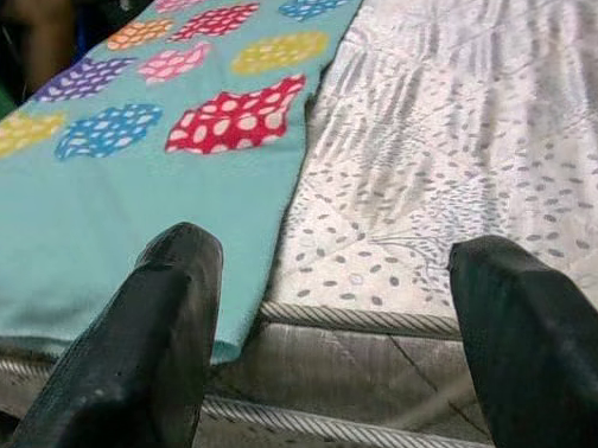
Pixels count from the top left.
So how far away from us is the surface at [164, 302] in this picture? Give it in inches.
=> 2.7
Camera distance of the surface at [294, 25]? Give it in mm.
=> 715
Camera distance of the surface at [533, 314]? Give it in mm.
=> 69
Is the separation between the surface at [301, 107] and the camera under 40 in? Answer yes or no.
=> Yes.
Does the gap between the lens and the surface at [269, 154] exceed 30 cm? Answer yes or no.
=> Yes.
